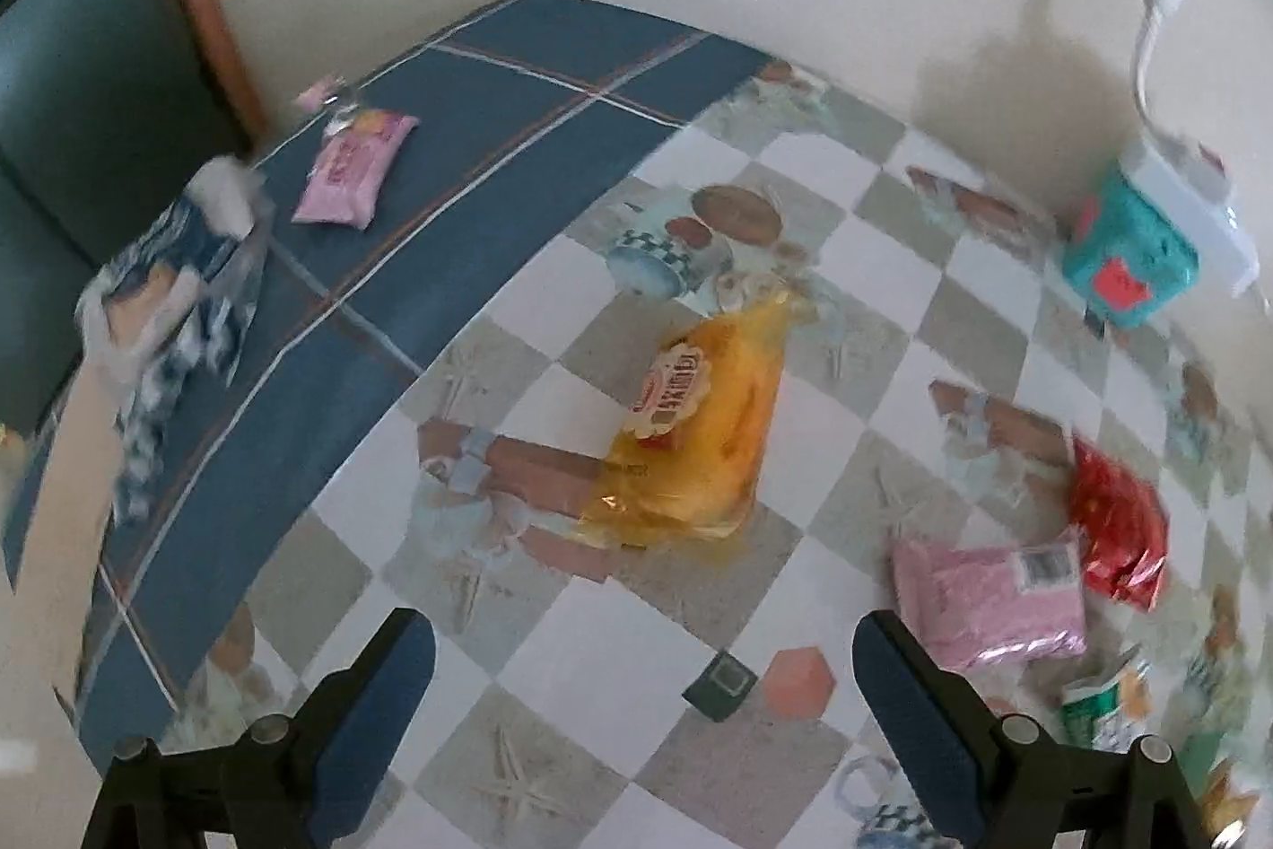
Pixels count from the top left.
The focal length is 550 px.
the yellow bread packet at [684, 459] width across:
0.048 metres
the patterned cloth at [699, 844] camera range:
0.176 metres
the yellow bread packet at [684, 459] length estimate:
0.099 metres
nearer of the yellow bread packet at [684, 459] and the pink packet at [351, 168]:
the yellow bread packet
